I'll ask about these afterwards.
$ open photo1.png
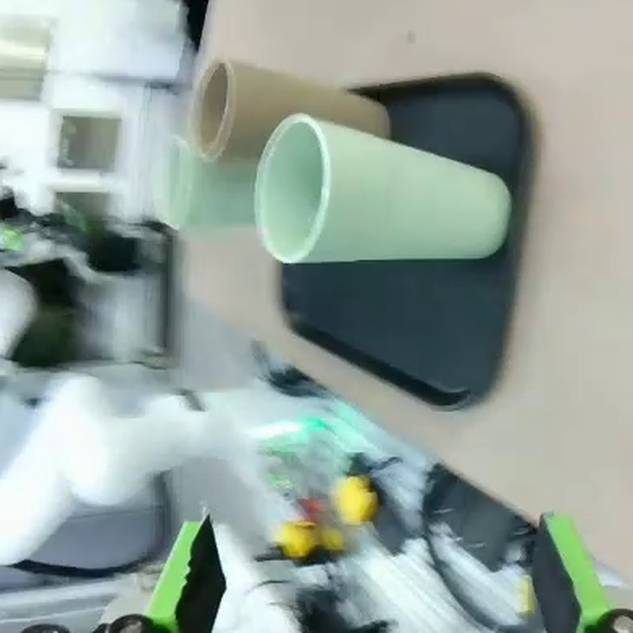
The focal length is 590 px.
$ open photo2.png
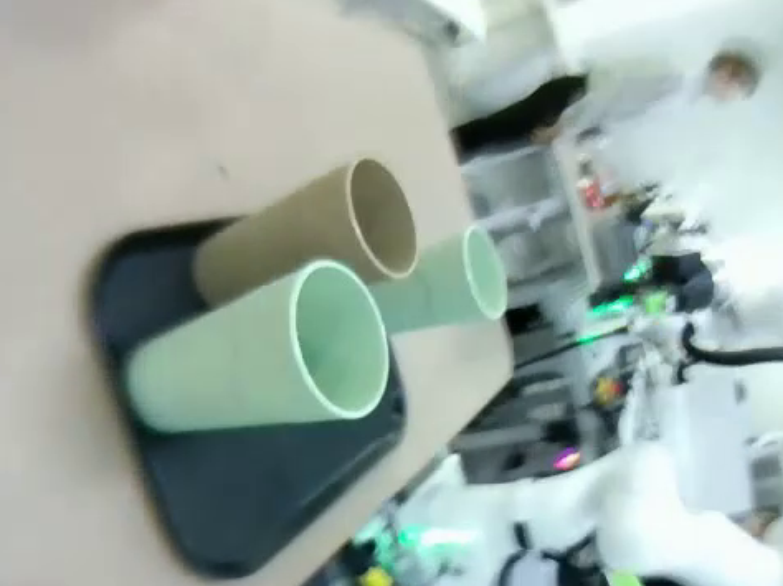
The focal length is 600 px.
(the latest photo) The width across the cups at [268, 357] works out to 2.9in.
